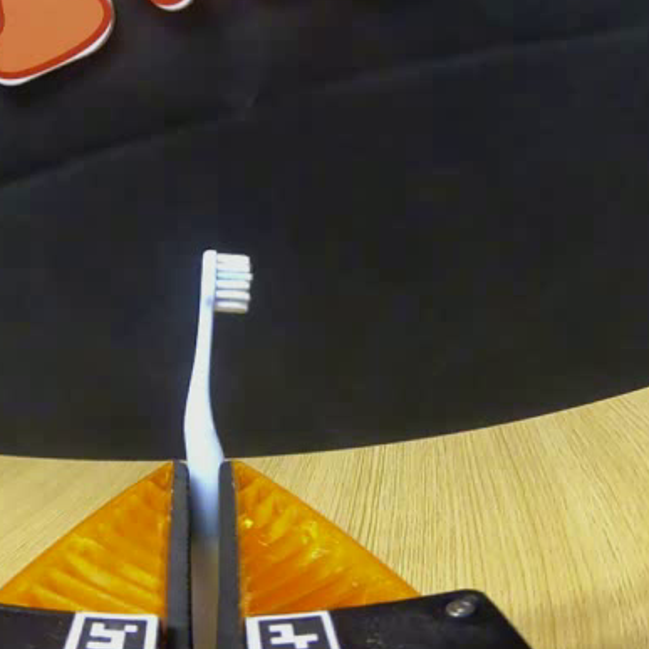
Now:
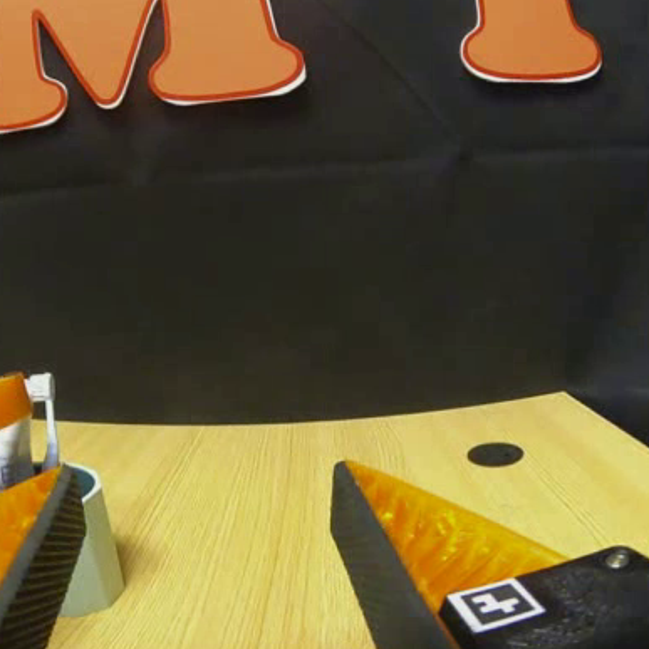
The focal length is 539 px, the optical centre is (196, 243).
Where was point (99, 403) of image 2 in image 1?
[232, 431]
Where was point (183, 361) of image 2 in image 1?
[354, 367]
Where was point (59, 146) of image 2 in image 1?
[117, 80]
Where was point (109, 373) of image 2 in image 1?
[248, 395]
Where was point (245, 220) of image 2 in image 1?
[423, 144]
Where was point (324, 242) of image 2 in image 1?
[541, 163]
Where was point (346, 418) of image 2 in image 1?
[568, 407]
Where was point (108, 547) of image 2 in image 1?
out of view
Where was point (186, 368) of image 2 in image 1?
[360, 376]
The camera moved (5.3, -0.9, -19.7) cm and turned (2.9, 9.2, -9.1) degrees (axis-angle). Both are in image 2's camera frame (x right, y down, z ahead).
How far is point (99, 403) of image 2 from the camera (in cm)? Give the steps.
Match in image 1: (232, 431)
Lens distortion: too large to triangulate
Depth by eye ~ 63.9 cm
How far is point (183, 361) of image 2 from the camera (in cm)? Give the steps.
Match in image 1: (354, 367)
Lens distortion: too large to triangulate
Depth by eye ~ 59.9 cm
